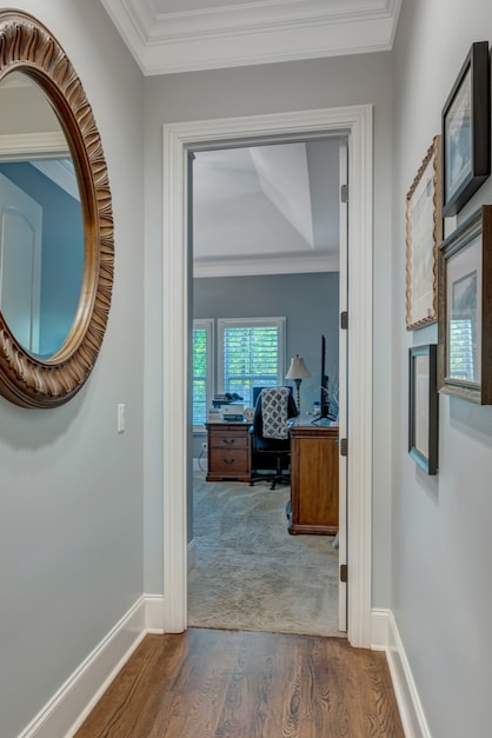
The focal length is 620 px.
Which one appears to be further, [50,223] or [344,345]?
[344,345]

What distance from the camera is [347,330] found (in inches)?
110

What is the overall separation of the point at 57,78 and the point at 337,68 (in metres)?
1.39

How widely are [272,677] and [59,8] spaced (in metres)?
2.50

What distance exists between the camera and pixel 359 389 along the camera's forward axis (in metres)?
2.73

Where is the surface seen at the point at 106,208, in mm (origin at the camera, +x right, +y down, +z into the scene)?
(-523, -596, 2290)

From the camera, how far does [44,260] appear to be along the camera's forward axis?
1.82m

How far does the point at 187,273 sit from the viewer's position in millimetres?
3064

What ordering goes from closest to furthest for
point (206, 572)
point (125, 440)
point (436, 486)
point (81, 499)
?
1. point (436, 486)
2. point (81, 499)
3. point (125, 440)
4. point (206, 572)

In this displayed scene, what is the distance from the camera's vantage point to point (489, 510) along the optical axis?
3.88 feet

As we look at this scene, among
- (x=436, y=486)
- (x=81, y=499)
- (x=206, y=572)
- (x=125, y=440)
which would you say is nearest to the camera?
(x=436, y=486)

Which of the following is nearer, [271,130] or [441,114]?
[441,114]

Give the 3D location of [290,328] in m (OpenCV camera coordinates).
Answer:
(0.56, -0.52, 8.17)

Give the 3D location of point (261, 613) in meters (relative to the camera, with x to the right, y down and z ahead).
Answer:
(0.07, 1.22, 3.06)

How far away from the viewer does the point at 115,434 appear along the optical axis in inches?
96.2

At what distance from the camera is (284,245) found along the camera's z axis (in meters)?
7.52

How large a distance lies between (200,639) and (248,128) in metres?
2.29

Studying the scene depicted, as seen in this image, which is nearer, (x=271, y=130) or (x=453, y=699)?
(x=453, y=699)

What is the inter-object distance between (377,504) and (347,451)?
258 millimetres

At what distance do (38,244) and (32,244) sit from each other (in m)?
0.04

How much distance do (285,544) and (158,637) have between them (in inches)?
69.7

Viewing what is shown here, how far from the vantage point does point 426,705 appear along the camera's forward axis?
5.85ft

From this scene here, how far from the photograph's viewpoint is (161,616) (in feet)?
9.18
